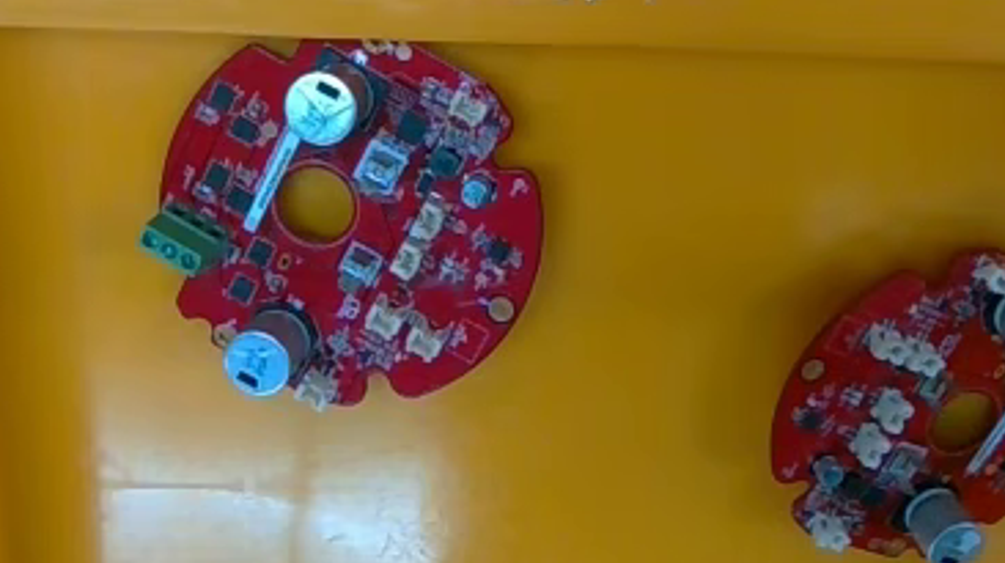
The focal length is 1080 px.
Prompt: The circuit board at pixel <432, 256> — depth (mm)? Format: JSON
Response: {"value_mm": 254}

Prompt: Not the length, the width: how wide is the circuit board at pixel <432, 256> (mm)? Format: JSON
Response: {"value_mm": 92}

